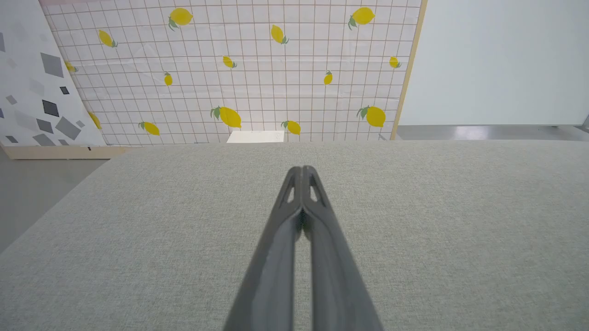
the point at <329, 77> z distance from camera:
83.6 cm
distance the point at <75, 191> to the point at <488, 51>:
143.6 cm
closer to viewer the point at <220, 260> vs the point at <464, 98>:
the point at <220, 260>
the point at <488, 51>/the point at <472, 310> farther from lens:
the point at <488, 51>
